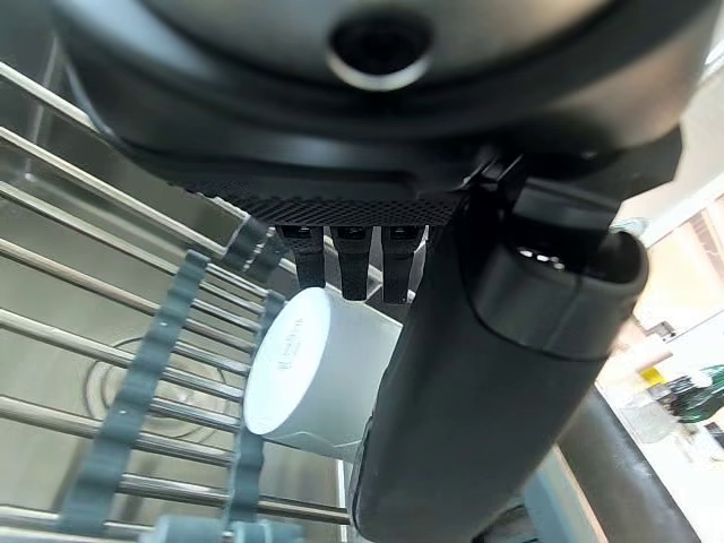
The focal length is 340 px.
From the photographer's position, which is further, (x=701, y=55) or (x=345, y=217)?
(x=345, y=217)

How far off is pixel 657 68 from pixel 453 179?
29 millimetres

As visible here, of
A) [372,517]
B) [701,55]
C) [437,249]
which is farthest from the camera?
[372,517]

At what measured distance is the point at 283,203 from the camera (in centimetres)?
7.8

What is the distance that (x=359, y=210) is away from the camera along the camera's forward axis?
8.1 centimetres

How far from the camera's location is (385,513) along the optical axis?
98 millimetres

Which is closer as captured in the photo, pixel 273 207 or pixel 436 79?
pixel 436 79

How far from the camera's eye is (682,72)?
45 millimetres

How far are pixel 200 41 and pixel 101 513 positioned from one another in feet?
0.61

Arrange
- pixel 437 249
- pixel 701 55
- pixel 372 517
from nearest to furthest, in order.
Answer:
pixel 701 55 → pixel 437 249 → pixel 372 517

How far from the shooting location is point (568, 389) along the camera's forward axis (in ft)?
0.21

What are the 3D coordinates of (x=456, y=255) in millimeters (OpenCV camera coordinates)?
(14, -6, 63)

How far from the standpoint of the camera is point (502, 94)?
0.157ft

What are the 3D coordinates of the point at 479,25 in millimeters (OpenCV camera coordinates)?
(12, -32, 42)

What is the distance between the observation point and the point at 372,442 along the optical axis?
0.09 meters

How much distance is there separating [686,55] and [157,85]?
70mm

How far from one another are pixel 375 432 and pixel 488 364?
0.146 feet

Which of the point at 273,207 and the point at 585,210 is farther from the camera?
the point at 273,207

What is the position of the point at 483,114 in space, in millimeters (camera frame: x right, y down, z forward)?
(15, -24, 49)

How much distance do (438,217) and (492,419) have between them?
45 millimetres

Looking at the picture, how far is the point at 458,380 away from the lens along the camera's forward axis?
0.221ft

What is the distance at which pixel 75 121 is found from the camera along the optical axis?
177 millimetres
